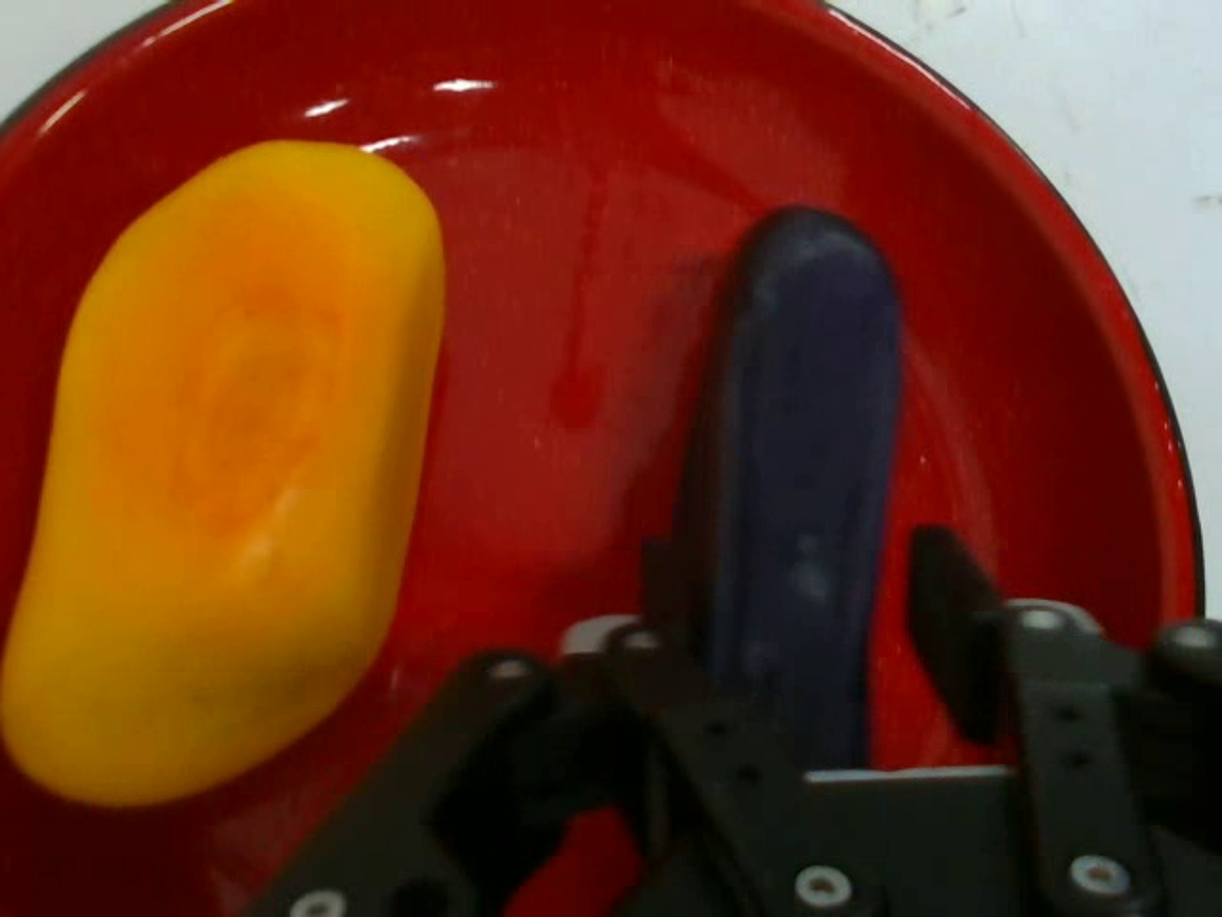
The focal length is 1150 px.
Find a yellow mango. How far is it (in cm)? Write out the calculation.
Location: (230, 461)
Opposite edges: (163, 804), (297, 143)
Apparent size = sqrt((297 - 163)^2 + (804 - 143)^2) = 674 px
True size: about 11.7 cm
Distance from the camera = focal length * true size / apparent size = 1150 * 11.7 / 674 = 20.0 cm
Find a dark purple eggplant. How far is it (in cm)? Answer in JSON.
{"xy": [793, 495], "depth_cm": 19.0}
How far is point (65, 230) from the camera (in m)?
0.229
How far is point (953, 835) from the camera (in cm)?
11.0
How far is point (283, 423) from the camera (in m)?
0.188
